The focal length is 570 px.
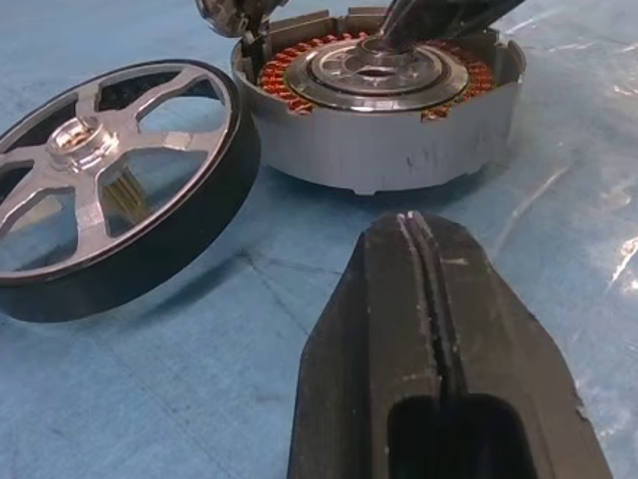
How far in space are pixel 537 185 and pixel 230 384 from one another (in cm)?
11.6

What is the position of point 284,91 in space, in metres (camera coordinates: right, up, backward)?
(-0.011, 0.046, -0.175)

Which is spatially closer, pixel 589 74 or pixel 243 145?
pixel 243 145

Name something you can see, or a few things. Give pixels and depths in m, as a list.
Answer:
- spoked rotor (93, 184): 0.135 m
- motor housing (384, 116): 0.147 m

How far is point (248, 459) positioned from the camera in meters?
0.111

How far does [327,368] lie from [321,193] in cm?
11.5

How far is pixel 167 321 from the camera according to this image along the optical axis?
139 mm

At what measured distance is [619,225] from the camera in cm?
16.4

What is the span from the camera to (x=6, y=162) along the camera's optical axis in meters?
0.153

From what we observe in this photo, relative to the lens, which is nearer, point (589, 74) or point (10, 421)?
point (10, 421)

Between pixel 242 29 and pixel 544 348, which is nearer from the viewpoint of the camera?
pixel 544 348

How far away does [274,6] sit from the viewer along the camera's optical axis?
0.197m

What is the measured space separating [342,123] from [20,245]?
0.097 meters

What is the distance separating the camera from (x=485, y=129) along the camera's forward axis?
0.160 m

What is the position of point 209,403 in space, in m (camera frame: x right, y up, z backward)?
(-0.023, -0.034, -0.121)

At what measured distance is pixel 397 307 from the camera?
2.74 inches

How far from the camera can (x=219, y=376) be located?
4.94 inches
